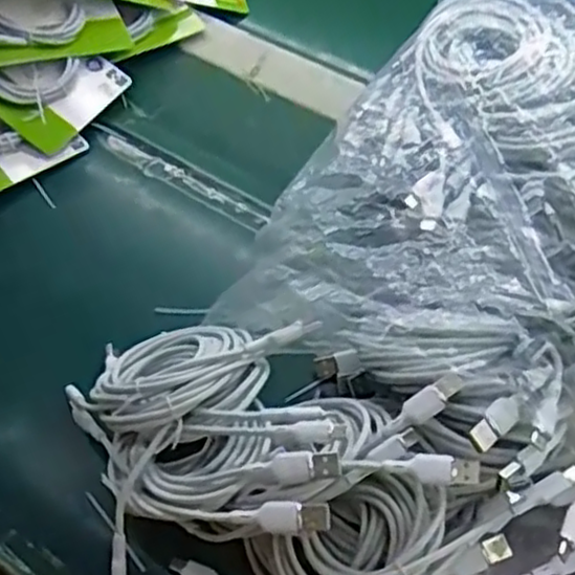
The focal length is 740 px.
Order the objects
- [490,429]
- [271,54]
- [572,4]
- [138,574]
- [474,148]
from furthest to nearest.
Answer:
[271,54] > [572,4] > [474,148] > [138,574] > [490,429]

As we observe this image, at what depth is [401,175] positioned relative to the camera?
0.438 metres

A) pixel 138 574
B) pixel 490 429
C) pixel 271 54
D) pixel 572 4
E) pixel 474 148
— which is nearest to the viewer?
pixel 490 429

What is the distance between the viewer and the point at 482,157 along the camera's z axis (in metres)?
0.450

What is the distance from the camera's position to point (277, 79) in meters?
0.662

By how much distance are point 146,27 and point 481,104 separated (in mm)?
321

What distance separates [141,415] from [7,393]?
0.626 feet

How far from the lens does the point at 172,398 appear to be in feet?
1.267

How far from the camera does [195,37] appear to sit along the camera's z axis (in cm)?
66.6

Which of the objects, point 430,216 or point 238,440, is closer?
point 238,440

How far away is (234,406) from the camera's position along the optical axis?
39.2 centimetres

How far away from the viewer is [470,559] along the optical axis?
364mm

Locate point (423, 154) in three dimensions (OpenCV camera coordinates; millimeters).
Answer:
(79, -77, 440)

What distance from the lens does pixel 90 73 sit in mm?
604

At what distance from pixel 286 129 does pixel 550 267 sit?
28.5 centimetres

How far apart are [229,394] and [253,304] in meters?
0.066

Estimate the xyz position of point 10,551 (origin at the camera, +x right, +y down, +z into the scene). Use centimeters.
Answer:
(-15.8, 15.1, 41.3)

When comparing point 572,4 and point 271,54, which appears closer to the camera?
point 572,4

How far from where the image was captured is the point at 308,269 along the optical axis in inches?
16.14

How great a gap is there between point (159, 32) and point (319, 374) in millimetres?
349

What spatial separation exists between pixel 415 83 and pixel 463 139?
0.163 feet

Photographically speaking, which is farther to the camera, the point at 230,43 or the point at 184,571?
the point at 230,43

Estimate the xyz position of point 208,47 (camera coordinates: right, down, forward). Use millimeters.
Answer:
(-69, -209, 662)
